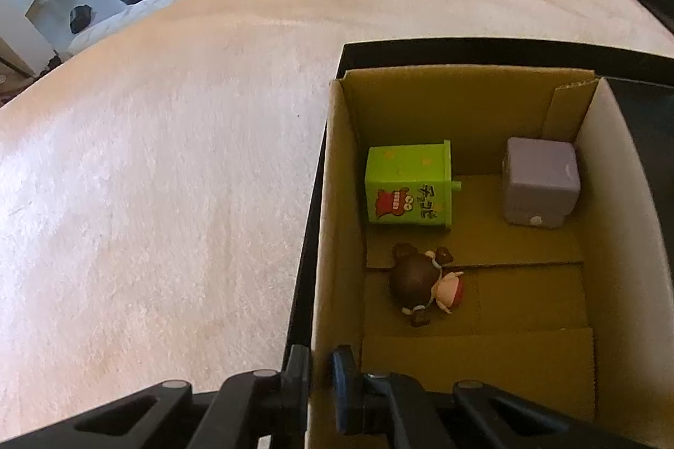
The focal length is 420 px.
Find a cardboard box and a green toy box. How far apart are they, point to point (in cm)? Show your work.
Cardboard box: at (568, 317), depth ≈ 21.0 cm
Green toy box: at (410, 183), depth ≈ 21.8 cm
Gap across the image ≈ 12.1 cm
Depth gap = 21.8 − 21.0 = 0.8 cm
Straight-line distance = √(gap across the image² + depth gap²) = √(12.1² + 0.8²) = 12.1 cm
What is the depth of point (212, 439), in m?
0.07
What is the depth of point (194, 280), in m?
0.29
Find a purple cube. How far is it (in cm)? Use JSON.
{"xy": [540, 178], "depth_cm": 20.6}
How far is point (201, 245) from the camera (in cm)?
30.7
